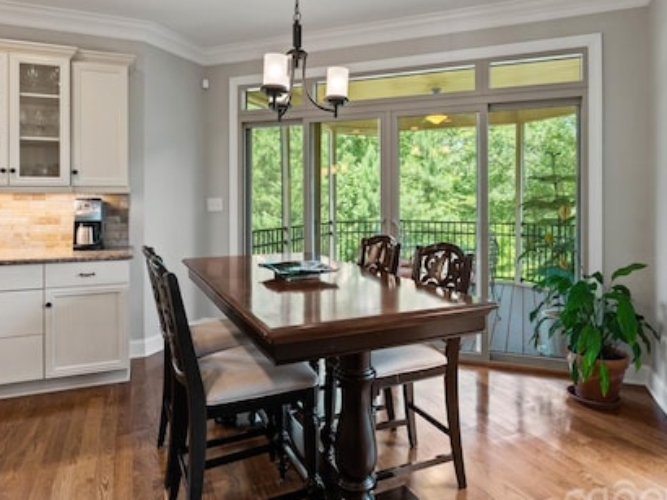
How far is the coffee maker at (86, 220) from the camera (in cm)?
370.5
